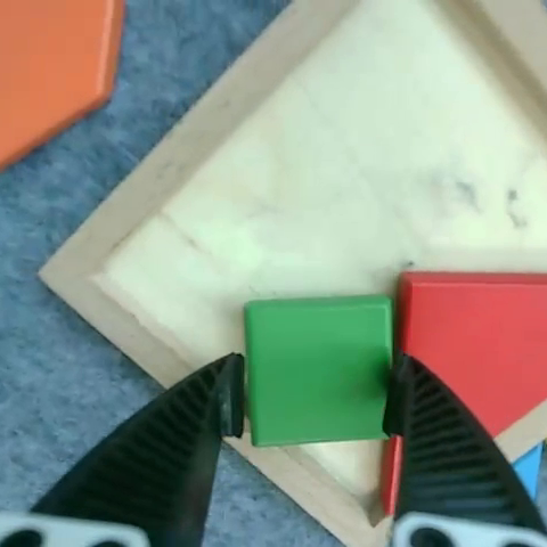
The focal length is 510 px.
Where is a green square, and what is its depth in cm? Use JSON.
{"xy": [318, 365], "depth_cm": 12.1}
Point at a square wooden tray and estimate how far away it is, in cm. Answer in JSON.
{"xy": [162, 173], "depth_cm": 11.1}
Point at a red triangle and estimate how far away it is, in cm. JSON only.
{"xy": [506, 335], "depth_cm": 12.1}
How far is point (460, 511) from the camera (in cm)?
7.8
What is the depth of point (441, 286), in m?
0.12
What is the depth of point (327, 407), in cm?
12.3
